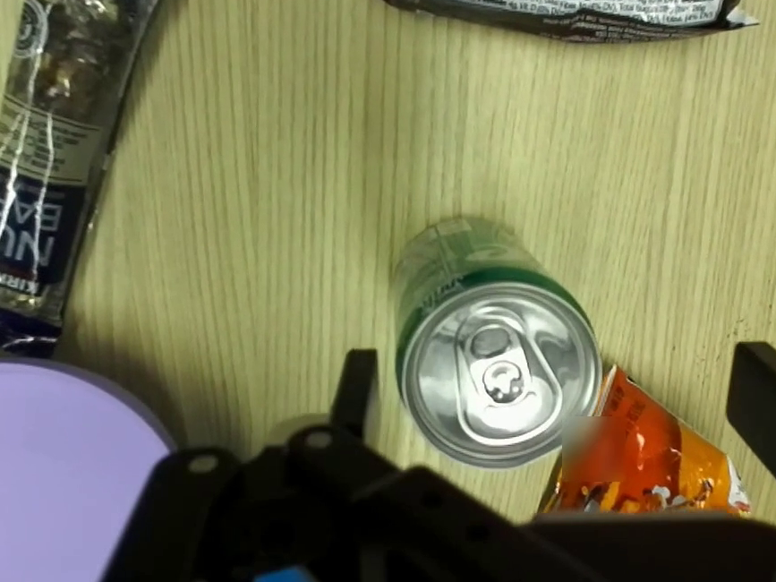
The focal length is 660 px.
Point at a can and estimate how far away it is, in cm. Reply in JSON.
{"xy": [495, 355], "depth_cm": 17.0}
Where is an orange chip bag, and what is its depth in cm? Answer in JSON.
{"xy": [643, 465], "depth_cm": 27.1}
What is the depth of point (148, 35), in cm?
23.9
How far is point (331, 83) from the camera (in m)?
0.249
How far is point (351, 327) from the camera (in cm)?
27.9
